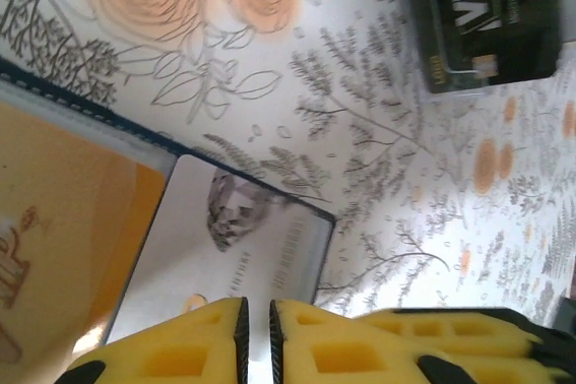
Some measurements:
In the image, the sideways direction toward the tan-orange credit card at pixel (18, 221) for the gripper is left.
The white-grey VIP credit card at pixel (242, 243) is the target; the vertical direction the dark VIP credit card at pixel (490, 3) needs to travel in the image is down.
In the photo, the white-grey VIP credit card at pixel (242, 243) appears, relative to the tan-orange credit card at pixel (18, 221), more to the right.
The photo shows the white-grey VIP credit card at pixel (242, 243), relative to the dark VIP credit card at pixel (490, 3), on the left.
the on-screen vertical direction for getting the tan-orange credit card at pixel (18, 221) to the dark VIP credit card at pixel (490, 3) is up
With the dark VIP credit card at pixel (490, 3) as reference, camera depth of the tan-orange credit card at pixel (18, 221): closer.
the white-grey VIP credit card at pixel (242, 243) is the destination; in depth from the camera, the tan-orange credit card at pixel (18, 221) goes farther
